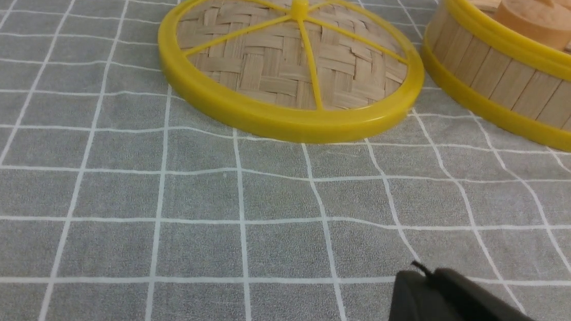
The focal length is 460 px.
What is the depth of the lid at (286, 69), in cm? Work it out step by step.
Physical size ~ 20.9 cm
Edge pixels: (163, 69), (422, 69)
Size in pixels = 422 - 163 = 259 px
Depth = focal length * physical size / size in pixels = 460 * 20.9 / 259 = 37.1 cm
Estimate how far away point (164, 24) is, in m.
0.38
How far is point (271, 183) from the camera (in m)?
0.29
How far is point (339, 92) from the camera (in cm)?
33.1
